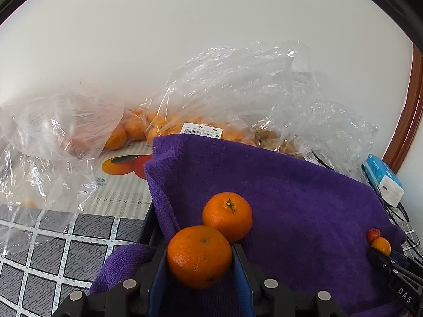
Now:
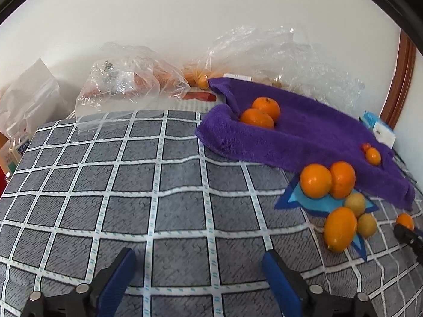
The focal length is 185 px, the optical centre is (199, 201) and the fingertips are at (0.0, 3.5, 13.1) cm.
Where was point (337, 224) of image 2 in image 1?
out of view
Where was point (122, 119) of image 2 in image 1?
[26, 227]
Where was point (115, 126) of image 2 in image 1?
[19, 240]
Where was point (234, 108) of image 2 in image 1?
[161, 228]
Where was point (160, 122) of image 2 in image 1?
[62, 245]
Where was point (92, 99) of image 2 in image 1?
[4, 182]
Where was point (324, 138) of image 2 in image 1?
[320, 241]
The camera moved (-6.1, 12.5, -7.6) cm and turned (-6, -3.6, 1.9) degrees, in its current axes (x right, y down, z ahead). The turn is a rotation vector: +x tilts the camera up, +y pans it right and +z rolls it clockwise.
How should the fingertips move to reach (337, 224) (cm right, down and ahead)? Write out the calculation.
In image 1: out of view, so can't triangulate
Depth: about 11.3 cm
Right of the camera: about 10.6 cm
Down from the camera: about 1.8 cm
From the fingertips = (right, down, depth) - fingertips = (10.6, 1.8, 11.3) - (0.0, 3.5, 13.1) = (10.6, -1.7, -1.8) cm
Is that point where the fingertips would close? no
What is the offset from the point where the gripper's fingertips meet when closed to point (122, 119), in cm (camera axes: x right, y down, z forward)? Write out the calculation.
In image 1: (26, 227)
Lens distortion: too large to triangulate
Depth: about 20.8 cm
Right of the camera: about -10.1 cm
Down from the camera: about -10.7 cm
From the fingertips = (right, down, depth) - fingertips = (-10.1, -10.7, 20.8) - (0.0, 3.5, 13.1) = (-10.1, -14.2, 7.7) cm
Is that point where the fingertips would close? no
